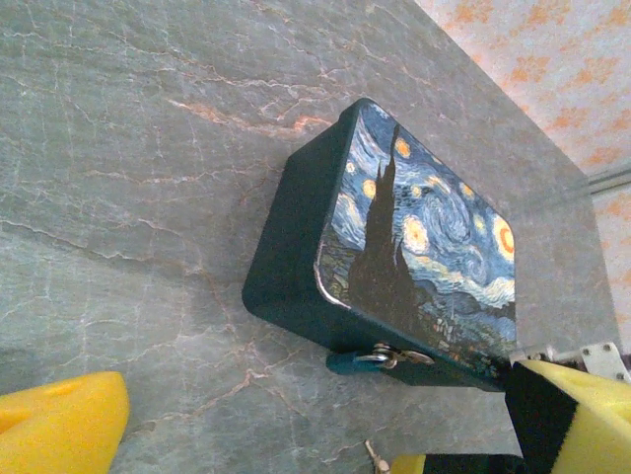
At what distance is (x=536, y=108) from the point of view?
0.63 meters

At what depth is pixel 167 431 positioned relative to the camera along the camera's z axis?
0.609 ft

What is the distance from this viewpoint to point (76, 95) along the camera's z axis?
0.656 feet

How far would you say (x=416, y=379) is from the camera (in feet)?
0.89

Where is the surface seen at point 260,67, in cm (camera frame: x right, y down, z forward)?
(-3.7, -12.6, 28.6)

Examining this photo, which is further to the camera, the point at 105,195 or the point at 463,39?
the point at 463,39

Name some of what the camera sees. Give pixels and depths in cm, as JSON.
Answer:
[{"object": "starry-night box", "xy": [414, 228], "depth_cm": 22.3}, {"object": "tiny teal padlock", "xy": [355, 361], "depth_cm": 23.7}]

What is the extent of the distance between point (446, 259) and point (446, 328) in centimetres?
4.2

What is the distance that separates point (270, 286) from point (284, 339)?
54 millimetres

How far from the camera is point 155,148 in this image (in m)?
0.22

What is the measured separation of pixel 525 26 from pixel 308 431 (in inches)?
22.26

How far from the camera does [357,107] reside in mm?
221

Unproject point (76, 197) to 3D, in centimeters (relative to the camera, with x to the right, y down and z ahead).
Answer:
(-11.4, -1.9, 18.8)

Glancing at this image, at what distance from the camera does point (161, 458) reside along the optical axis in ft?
0.59

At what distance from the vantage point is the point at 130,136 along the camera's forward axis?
0.21m

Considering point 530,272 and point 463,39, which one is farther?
point 463,39

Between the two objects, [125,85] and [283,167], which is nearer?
[125,85]

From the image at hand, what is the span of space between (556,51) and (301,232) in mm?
555
